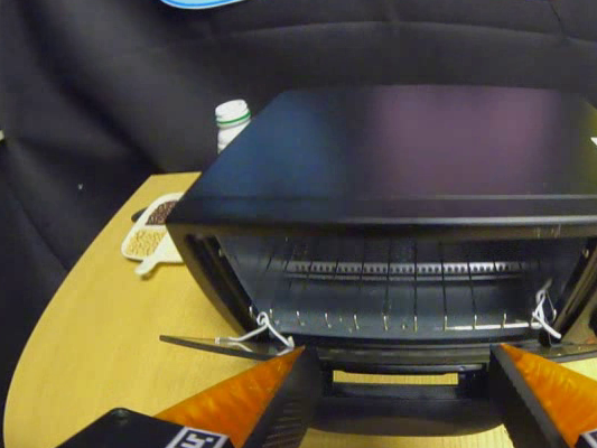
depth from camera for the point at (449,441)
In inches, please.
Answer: about 8.4 in
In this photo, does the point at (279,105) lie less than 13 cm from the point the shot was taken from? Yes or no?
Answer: no
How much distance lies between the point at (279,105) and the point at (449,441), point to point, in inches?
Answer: about 13.3 in
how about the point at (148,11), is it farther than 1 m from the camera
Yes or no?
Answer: no
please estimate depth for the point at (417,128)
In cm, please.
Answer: about 22.9 cm
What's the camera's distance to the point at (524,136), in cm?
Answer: about 20.1 cm
